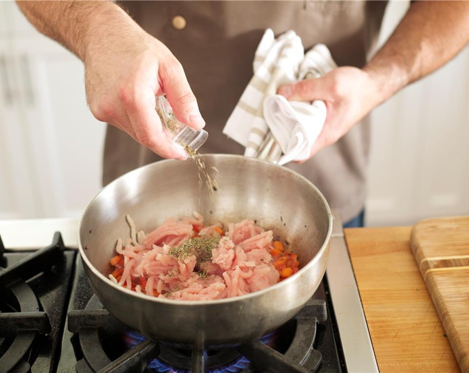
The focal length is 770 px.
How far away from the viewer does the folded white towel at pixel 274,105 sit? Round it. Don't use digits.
eighty-nine centimetres
